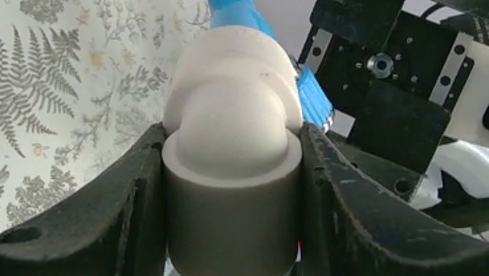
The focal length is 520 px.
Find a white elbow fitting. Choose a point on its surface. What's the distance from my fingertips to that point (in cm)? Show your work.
Where the fingertips would meet: pixel (235, 135), depth ≈ 14.9 cm
White elbow fitting: pixel (232, 112), depth ≈ 11.7 cm
Ahead = object depth - fingertip depth = 11.7 - 14.9 = -3.2 cm
Right of the fingertips ≈ 0.0 cm
Down from the fingertips ≈ -0.9 cm
Straight-line distance = √(ahead² + right² + down²) = √((-3.2)² + 0.0² + (-0.9)²) = 3.3 cm
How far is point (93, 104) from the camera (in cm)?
51.9
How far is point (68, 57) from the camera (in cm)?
49.5
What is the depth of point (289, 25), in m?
0.855
